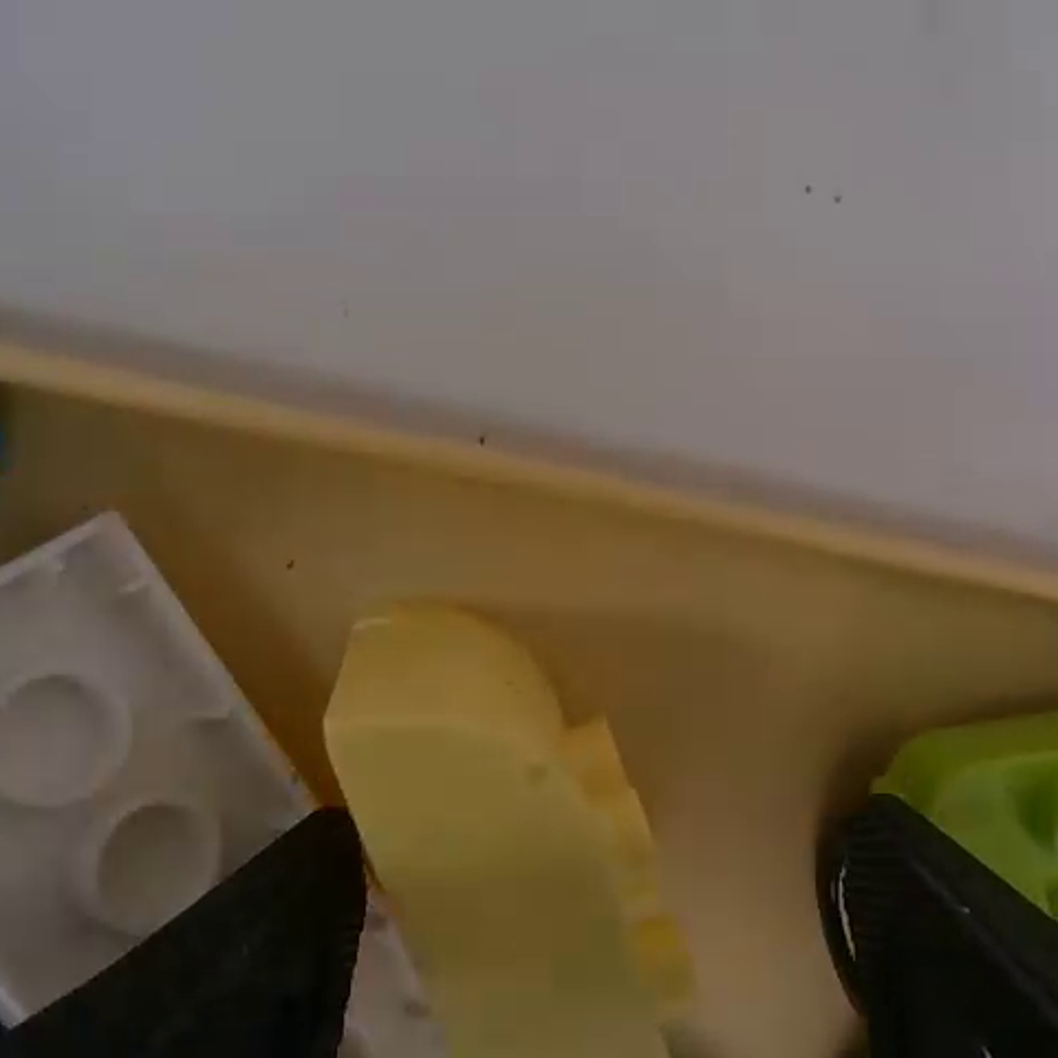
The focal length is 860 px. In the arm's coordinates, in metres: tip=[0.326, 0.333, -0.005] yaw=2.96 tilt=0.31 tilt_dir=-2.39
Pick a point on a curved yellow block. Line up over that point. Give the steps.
Curved yellow block: at (501, 862)
Going straight down, the gripper lands at: (609, 849)
Gap right in the image ~ -0.012 m
Gap up in the image ~ 0.007 m
Image right, in the arm's axes = (cos(yaw), sin(yaw)) = (cos(2.96), sin(2.96)) = (-0.984, 0.181)
Image up, in the arm's axes = (-sin(yaw), cos(yaw)) = (-0.181, -0.984)
Move = gap right * image right + gap up * image up = -0.012 * (-0.984, 0.181) + 0.007 * (-0.181, -0.984) = (0.011, -0.009) m
Target = tip + move = (0.326, 0.333) + (0.011, -0.009) = (0.337, 0.324) m
Distance to move = sqrt(0.011**2 + (-0.009)**2) = 0.014 m
Already lined up (within 0.02 m)? 0.014 < 0.02, so yes
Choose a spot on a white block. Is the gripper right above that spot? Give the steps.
White block: at (113, 761)
Going straight down, the gripper lands at: (609, 849)
Gap right in the image ~ -0.051 m
Gap up in the image ~ 0.013 m
Image right, in the arm's axes = (cos(yaw), sin(yaw)) = (cos(2.96), sin(2.96)) = (-0.984, 0.181)
Image up, in the arm's axes = (-sin(yaw), cos(yaw)) = (-0.181, -0.984)
Move = gap right * image right + gap up * image up = -0.051 * (-0.984, 0.181) + 0.013 * (-0.181, -0.984) = (0.048, -0.022) m
Target = tip + move = (0.326, 0.333) + (0.048, -0.022) = (0.374, 0.311) m
Distance to move = sqrt(0.048**2 + (-0.022)**2) = 0.053 m
Lined up (within 0.02 m)? 0.053 >= 0.02, so no
